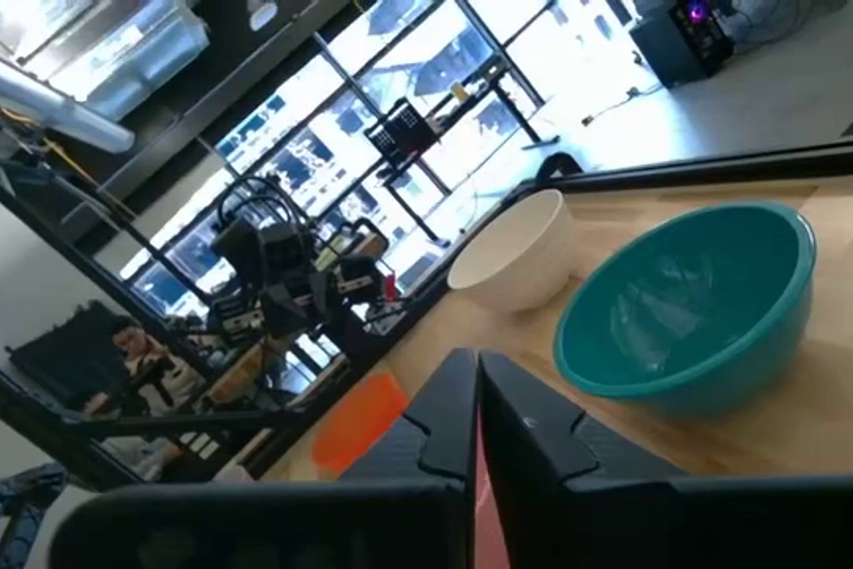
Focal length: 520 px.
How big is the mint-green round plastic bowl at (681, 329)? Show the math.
Actual size ≈ 14.2 cm
Opposite edges: (567, 308), (809, 308)
Apparent size = 809 - 567 = 242 px
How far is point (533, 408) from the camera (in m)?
0.08
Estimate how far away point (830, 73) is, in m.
2.30
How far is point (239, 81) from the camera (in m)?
3.75
